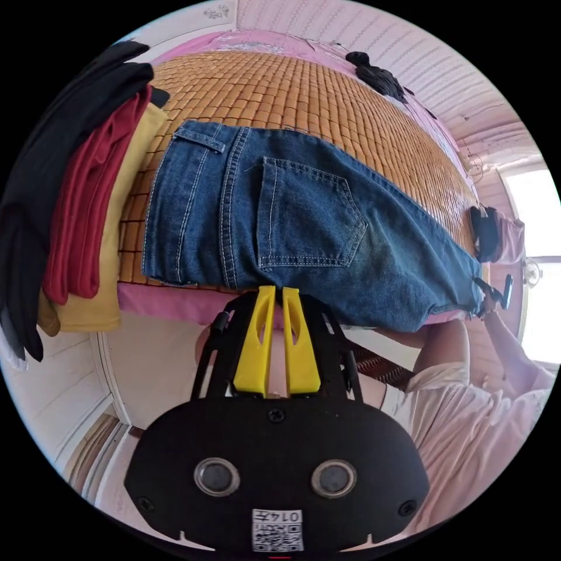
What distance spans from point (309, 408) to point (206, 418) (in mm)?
36

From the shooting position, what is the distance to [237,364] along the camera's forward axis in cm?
6.8

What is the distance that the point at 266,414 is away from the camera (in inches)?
1.78

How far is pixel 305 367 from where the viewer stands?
68mm

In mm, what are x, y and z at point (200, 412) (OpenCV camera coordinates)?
(-29, 45, 43)

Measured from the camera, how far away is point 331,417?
4.4 centimetres

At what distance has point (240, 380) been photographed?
0.06 meters

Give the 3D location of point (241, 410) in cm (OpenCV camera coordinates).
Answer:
(-1.4, 4.3, 4.6)

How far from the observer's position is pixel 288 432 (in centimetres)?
4.0

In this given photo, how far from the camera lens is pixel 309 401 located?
4.9cm

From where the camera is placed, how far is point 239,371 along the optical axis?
0.213 ft

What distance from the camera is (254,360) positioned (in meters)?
0.07

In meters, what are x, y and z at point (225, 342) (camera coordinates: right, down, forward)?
(-0.030, 0.029, 0.077)
